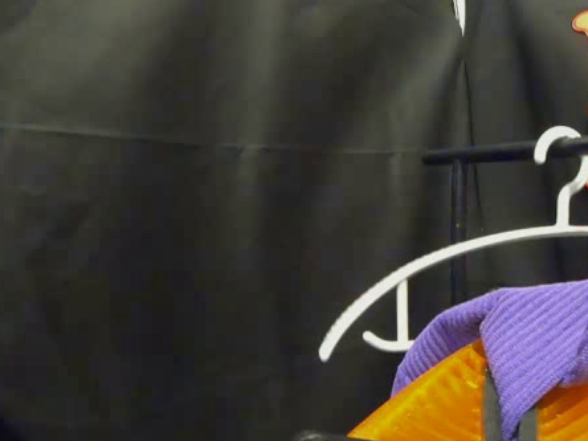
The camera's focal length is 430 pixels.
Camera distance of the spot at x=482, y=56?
The z-distance from the camera to the spot at x=482, y=56 is 904 mm.

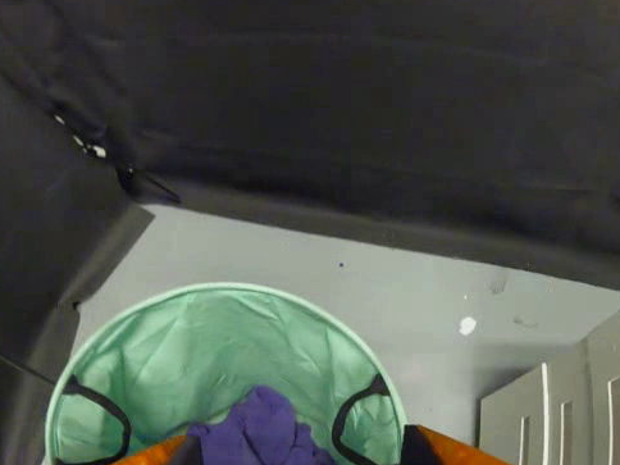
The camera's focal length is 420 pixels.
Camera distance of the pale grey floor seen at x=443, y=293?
The z-distance from the camera to the pale grey floor seen at x=443, y=293 is 961 mm.

